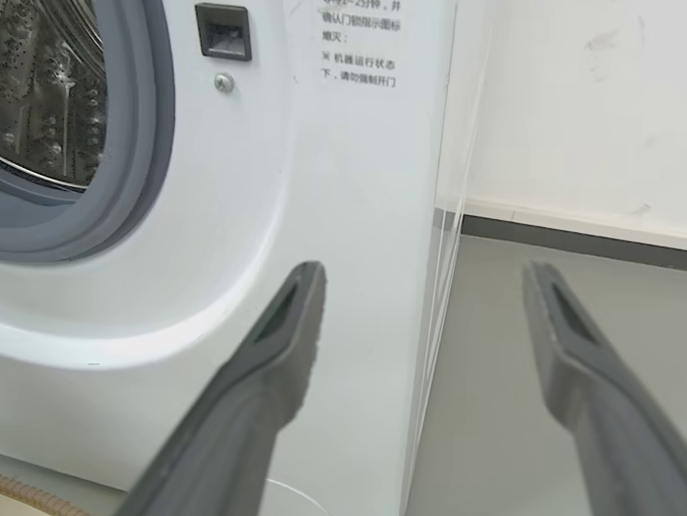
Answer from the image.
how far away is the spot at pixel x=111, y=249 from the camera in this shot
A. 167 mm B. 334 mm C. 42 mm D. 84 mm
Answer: B. 334 mm
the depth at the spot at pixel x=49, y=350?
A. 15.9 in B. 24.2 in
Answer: A. 15.9 in
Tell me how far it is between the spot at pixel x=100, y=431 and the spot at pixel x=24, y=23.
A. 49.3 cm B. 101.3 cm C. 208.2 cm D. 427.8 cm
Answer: A. 49.3 cm
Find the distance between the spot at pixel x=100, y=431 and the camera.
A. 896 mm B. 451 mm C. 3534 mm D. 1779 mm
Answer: B. 451 mm
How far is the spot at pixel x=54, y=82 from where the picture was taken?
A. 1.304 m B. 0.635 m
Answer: B. 0.635 m
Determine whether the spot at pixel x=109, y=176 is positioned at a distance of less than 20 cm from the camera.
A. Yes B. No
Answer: B. No
